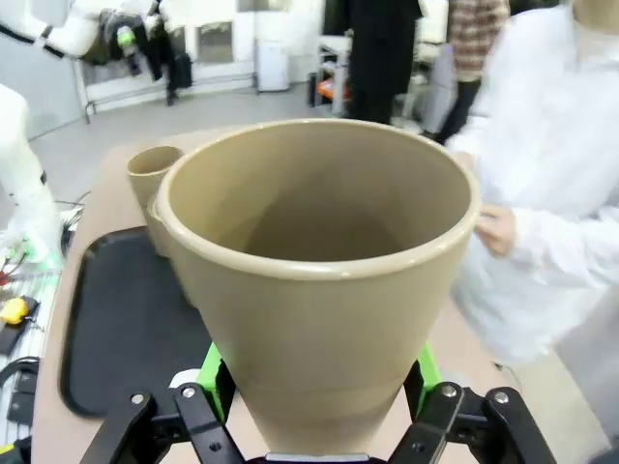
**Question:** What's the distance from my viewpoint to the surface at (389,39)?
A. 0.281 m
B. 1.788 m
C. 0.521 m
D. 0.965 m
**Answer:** B

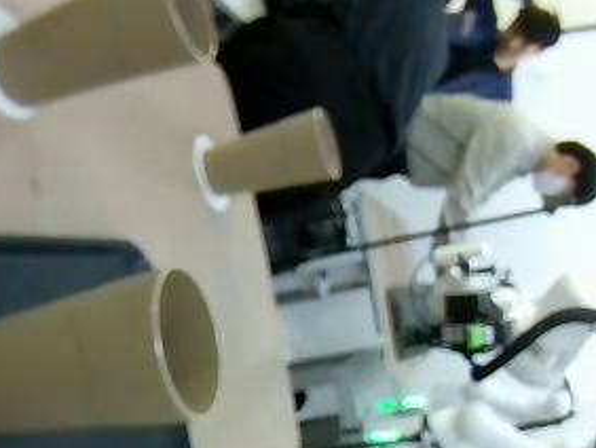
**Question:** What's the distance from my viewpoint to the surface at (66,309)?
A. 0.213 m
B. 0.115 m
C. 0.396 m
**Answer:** C

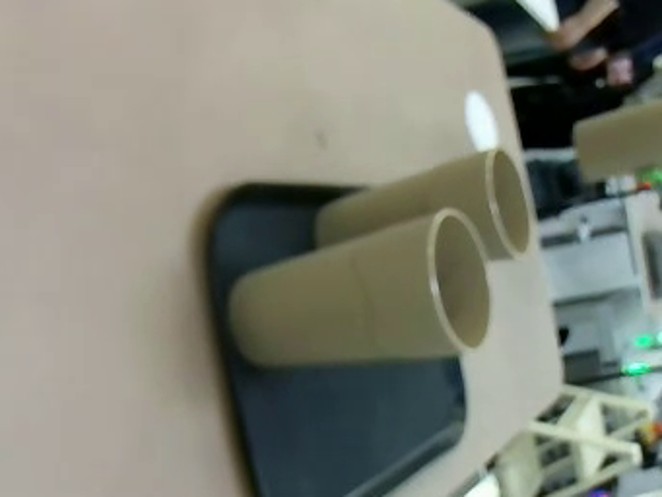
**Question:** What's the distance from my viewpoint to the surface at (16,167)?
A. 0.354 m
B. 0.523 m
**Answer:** A

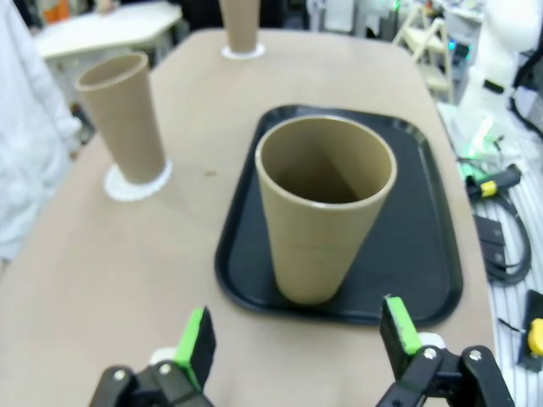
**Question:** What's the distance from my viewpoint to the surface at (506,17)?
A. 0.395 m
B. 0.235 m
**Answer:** A

